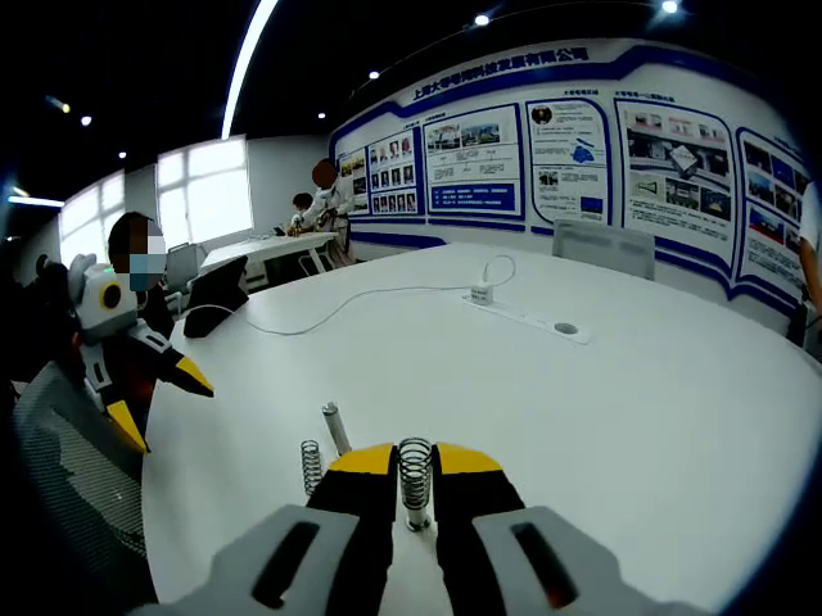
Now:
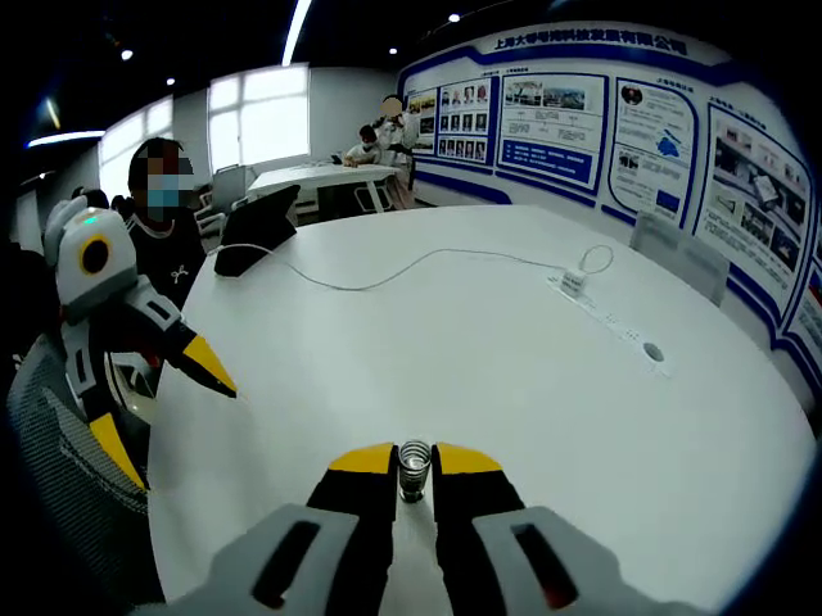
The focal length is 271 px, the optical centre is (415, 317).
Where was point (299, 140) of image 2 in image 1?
[243, 215]
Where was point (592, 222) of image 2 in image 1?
[521, 244]
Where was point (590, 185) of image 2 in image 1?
[517, 211]
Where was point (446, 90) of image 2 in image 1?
[373, 148]
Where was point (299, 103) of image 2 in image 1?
[240, 176]
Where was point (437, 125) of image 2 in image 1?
[368, 184]
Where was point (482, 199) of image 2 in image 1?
[415, 248]
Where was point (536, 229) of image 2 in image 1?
[457, 261]
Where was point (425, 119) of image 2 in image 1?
[357, 180]
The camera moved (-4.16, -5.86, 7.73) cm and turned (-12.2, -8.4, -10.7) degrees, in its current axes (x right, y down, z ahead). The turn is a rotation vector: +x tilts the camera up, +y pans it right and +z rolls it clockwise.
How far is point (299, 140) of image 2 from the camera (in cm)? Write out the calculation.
Match in image 1: (243, 215)
Lens distortion: too large to triangulate
Depth by eye ~ 331.2 cm
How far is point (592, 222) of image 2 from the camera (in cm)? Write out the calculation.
Match in image 1: (521, 244)
Lens distortion: too large to triangulate
Depth by eye ~ 175.2 cm
